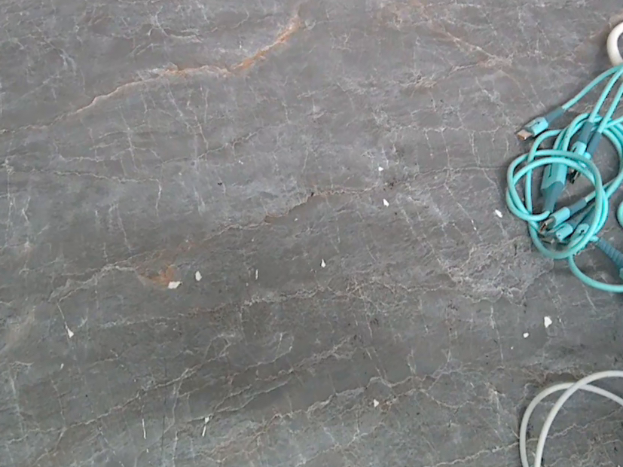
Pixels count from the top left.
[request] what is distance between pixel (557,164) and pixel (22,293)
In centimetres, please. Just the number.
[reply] 33.1
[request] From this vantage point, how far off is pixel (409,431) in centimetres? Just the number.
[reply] 25.9
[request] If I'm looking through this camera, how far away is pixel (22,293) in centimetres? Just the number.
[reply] 27.8
